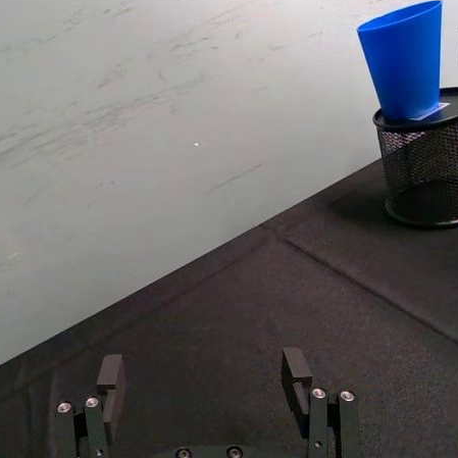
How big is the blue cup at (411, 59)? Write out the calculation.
Actual span ≈ 9.3 cm
Edge pixels: (397, 10), (428, 113)
Span in the image = sqrt((428 - 397)^2 + (113 - 10)^2) = 108 px
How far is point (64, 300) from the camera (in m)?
0.718
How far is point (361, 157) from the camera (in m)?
0.824
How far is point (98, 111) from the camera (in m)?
0.634
